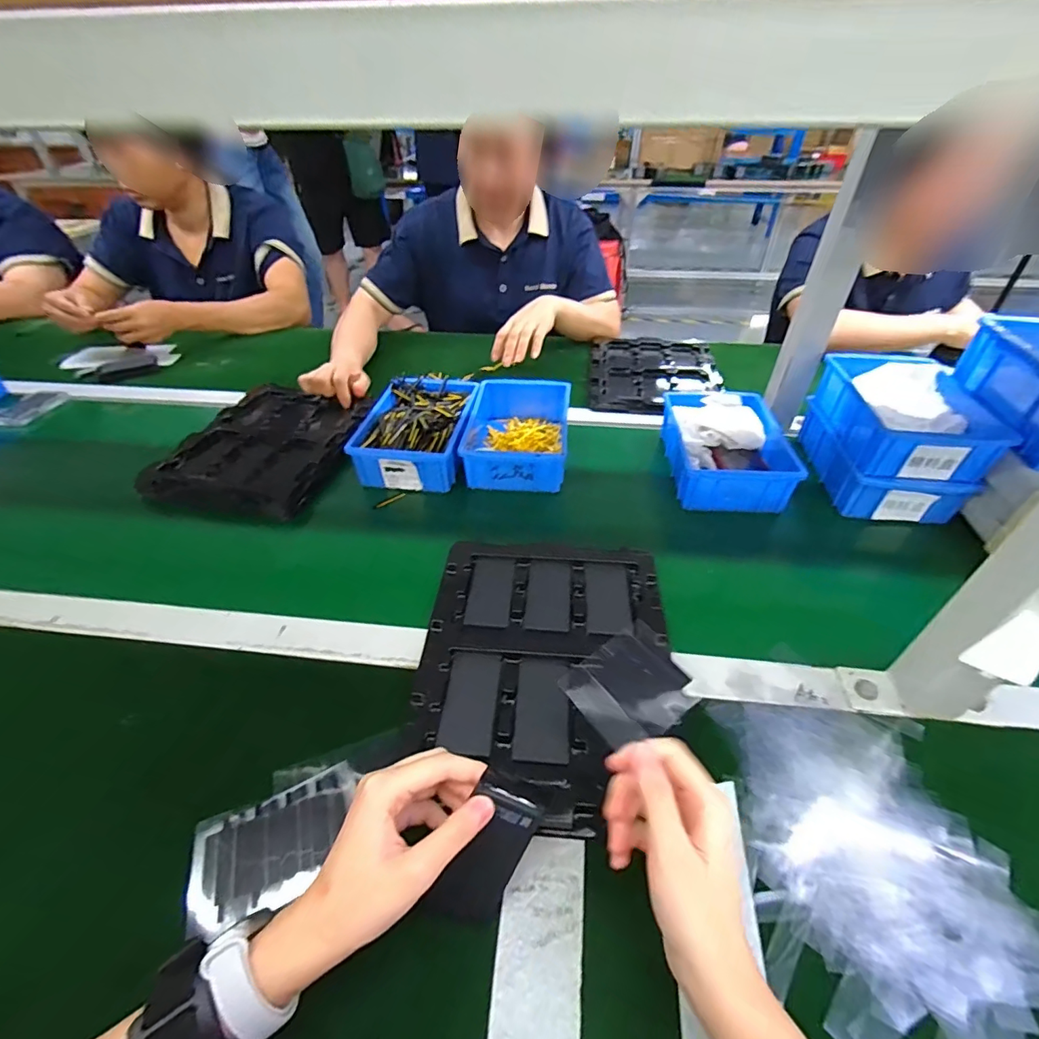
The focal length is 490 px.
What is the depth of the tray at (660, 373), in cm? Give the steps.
Endpoints: (588, 379), (723, 379)
Physical size ≈ 23.7 cm
Size in pixels = 723 - 588 = 135 px
Depth = focal length × physical size / size in pixels = 490 × 23.7 / 135 = 86.0 cm
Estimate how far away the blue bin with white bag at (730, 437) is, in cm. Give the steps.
Endpoints: (665, 454), (796, 454)
Physical size ≈ 17.6 cm
Size in pixels = 796 - 665 = 131 px
Depth = focal length × physical size / size in pixels = 490 × 17.6 / 131 = 65.8 cm
